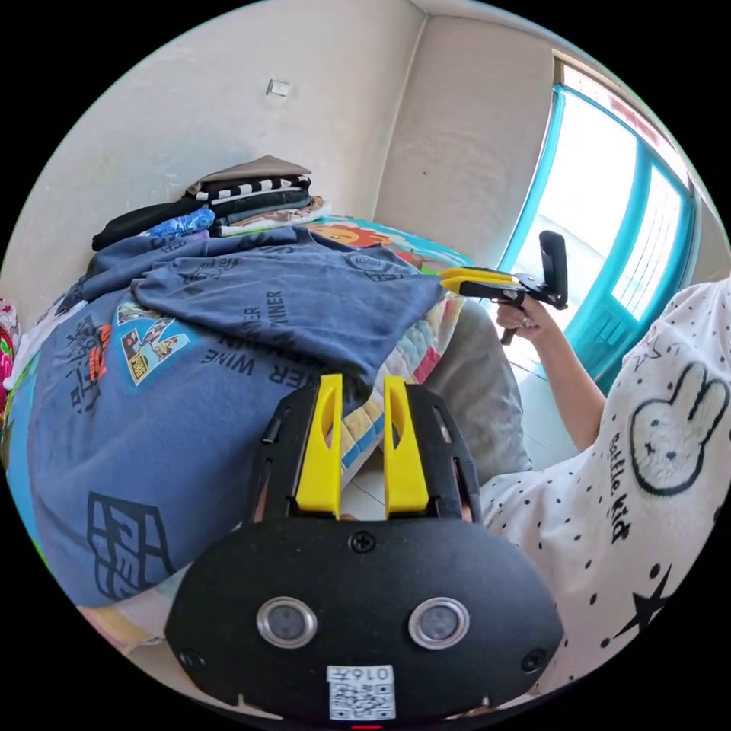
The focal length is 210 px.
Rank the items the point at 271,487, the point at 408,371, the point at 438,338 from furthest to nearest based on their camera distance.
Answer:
the point at 438,338
the point at 408,371
the point at 271,487

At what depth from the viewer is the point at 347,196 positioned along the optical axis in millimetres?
1469

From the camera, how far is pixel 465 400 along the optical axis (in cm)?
43.5

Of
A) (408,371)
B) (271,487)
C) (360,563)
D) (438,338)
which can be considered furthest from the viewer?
(438,338)

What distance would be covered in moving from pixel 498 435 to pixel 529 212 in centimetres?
181.9

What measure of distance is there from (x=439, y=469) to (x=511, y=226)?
1.97 m

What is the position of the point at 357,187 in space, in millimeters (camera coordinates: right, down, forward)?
(-108, -1625, 1465)

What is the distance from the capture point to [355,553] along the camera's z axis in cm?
4.3

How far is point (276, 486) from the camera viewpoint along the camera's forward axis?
0.06 metres

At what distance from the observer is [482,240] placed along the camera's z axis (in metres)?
1.42

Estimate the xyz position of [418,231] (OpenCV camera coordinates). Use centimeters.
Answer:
(44.7, -130.5, 169.3)

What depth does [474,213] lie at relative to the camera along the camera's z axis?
1.34 meters

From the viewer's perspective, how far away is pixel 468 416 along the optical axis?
0.42 meters

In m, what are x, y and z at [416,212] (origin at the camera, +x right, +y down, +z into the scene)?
(0.421, -1.462, 1.602)

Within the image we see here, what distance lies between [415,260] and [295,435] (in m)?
0.63

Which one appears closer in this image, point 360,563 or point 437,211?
point 360,563

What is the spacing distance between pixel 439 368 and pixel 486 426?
6.46 inches

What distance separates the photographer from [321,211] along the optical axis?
84.6 centimetres

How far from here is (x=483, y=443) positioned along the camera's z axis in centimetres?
38.7

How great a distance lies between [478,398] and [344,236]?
66.8 centimetres

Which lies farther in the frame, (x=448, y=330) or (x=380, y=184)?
(x=380, y=184)

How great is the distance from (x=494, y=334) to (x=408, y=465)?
49.8 centimetres

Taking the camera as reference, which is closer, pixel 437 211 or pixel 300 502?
pixel 300 502
